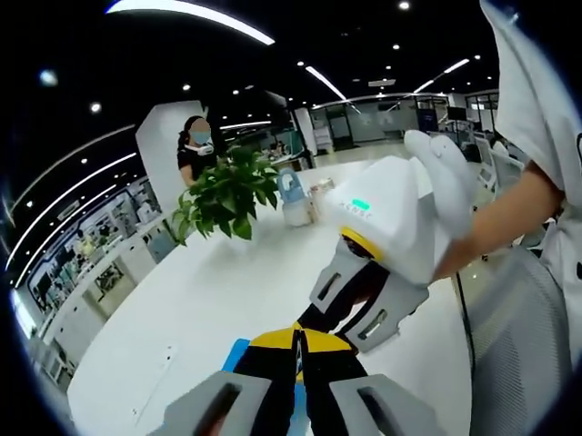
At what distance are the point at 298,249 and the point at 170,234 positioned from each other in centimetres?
342.9

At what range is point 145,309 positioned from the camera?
19.02 inches

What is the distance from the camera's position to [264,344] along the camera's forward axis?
0.082 meters

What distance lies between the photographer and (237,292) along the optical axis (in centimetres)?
47.3

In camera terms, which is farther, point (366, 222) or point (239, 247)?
point (239, 247)

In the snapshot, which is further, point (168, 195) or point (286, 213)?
point (168, 195)

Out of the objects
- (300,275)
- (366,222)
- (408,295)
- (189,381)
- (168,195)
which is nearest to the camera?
(366,222)

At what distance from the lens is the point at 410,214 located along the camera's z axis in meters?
0.073

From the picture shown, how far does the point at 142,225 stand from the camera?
84.43 inches

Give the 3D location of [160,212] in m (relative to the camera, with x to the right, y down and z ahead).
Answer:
(-2.464, -0.400, 2.684)

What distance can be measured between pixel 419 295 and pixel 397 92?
6805 mm

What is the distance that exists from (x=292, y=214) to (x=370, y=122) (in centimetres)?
603.9

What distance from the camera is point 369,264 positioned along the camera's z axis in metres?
0.137

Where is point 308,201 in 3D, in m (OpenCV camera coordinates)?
(0.024, -0.117, 0.658)

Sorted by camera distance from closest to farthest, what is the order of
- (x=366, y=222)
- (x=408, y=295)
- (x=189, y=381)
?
(x=366, y=222) → (x=408, y=295) → (x=189, y=381)

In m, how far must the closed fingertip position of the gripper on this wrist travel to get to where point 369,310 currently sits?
0.046

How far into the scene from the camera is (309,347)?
83 millimetres

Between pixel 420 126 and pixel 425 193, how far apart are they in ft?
21.546

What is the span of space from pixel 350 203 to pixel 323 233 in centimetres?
52.6

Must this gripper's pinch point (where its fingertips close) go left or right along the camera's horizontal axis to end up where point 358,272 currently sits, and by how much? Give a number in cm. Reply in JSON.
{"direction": "right", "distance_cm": 4.0}

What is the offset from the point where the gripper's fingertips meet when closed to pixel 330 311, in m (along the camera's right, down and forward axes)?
(0.019, 0.002, 0.028)

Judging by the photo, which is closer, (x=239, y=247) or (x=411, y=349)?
(x=411, y=349)

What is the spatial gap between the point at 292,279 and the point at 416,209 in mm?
414

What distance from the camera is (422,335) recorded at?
24.0cm

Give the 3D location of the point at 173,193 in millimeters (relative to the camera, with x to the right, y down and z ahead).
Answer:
(-2084, -681, 2565)

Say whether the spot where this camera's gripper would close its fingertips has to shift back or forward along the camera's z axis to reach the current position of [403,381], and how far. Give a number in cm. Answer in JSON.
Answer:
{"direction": "forward", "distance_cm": 7.2}

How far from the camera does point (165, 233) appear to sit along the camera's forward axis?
9.551ft
